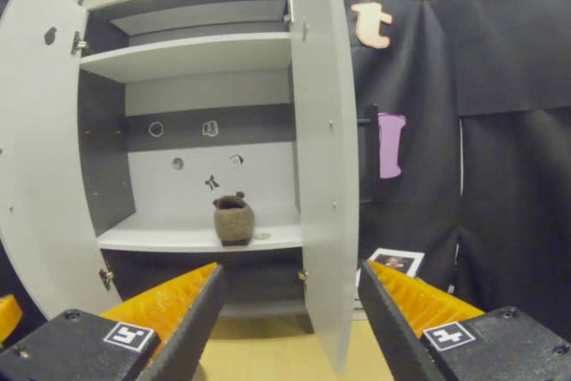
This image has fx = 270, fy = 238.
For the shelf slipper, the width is 8.3 centimetres.
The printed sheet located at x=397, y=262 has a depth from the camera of 76.6 centimetres.
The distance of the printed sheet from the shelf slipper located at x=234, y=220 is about 57.2 centimetres.
